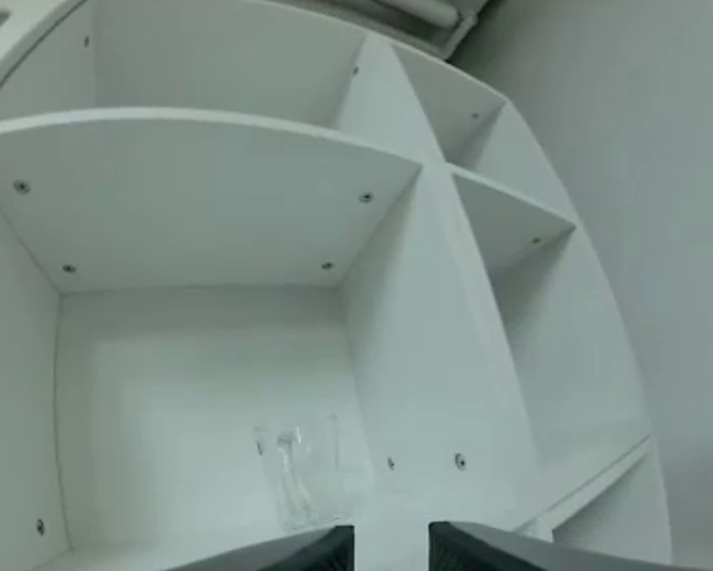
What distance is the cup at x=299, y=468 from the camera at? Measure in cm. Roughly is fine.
33 centimetres
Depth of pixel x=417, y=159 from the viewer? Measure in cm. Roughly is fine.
30 centimetres
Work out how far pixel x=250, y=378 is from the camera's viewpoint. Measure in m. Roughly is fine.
0.38 metres
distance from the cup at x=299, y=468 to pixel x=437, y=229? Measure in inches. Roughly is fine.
12 inches
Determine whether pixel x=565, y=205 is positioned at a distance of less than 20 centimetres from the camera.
no
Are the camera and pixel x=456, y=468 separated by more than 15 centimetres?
yes
